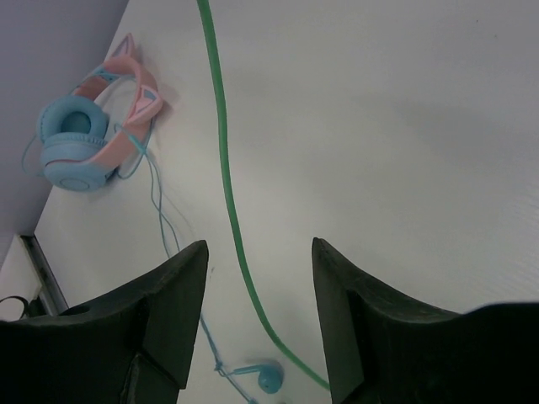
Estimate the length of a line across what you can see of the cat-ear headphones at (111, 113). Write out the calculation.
True size ≈ 17.5 cm
Opposite edges: (44, 173), (153, 77)
Apparent size = √((153 − 44)² + (173 − 77)²) = 145 px
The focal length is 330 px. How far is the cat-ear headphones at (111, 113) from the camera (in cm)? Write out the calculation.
Distance = focal length × true size / apparent size = 330 × 17.5 / 145 = 39.8 cm
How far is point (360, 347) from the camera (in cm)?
7.4
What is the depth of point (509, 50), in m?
0.187
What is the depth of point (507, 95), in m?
0.183
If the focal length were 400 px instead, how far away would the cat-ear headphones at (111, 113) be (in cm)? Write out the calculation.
Distance = focal length × true size / apparent size = 400 × 17.5 / 145 = 48.3 cm
